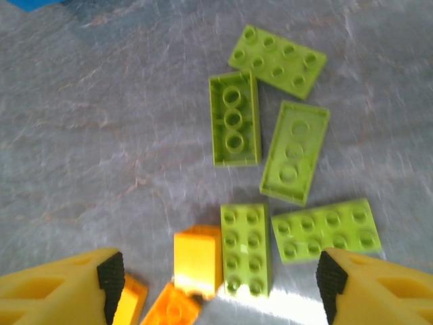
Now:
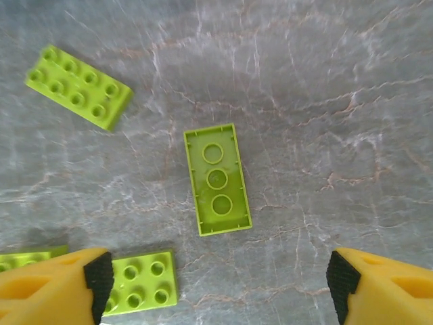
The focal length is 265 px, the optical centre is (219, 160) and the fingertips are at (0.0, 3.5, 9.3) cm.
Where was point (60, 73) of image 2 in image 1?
[259, 49]
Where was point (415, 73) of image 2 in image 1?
out of view
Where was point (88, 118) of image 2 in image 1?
[286, 89]
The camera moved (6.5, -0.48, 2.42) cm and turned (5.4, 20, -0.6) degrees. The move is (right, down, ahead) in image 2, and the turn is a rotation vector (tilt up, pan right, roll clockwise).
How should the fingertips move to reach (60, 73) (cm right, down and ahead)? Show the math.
Same point in image 1: (259, 49)
Lens distortion: small
Corrected for the turn = (259, 49) rotated by (-5.4, -20, 0.6) degrees = (167, 77)
Disparity in x = 167 - 60 = 107 px
Pixels from centre = 167 - 219 = -52 px
Depth = (focal length · move right - pixels from centre · move ahead) / disparity = (265 · 6.5 - (-52) · 2.42) / 107 = (1722.5 - (-125.84)) / 107 = 1848.34 / 107 = 17.3 cm
Right of the camera = (x - centre x) · depth / focal length = (60 - 219) · 17.3 / 265 = -10.4 cm
Down from the camera = (y - centre y) · depth / focal length = (73 - 160) · 17.3 / 265 = -5.7 cm
Offset = (right, down, depth) - fingertips = (-10.4, -5.7, 17.3) - (0.0, 3.5, 9.3) = (-10.4, -9.2, 8.0) cm
Would closing now pinch that exact spot? no
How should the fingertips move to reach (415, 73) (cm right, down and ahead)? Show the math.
Same point in image 1: out of view, so can't triangulate
Estimated depth ≈ 17.9 cm
Right of the camera ≈ 13.4 cm
Down from the camera ≈ -5.9 cm
Offset = (right, down, depth) - fingertips = (13.4, -5.9, 17.9) - (0.0, 3.5, 9.3) = (13.4, -9.4, 8.6) cm
Would closing now pinch that exact spot? no
